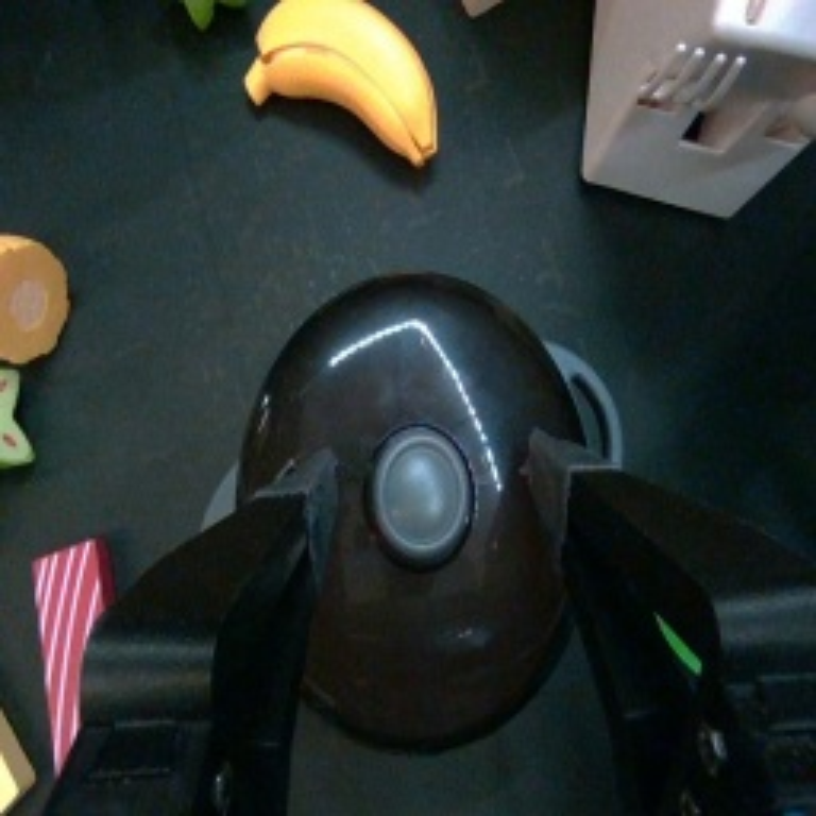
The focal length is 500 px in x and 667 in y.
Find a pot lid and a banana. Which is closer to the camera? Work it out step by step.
Pot lid: at (409, 511), depth ≈ 13.5 cm
Banana: at (352, 71), depth ≈ 21.2 cm
Comparison: 13.5 < 21.2
Closer to the camera: pot lid
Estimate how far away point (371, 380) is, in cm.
14.4
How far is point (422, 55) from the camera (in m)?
0.24
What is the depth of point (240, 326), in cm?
21.9
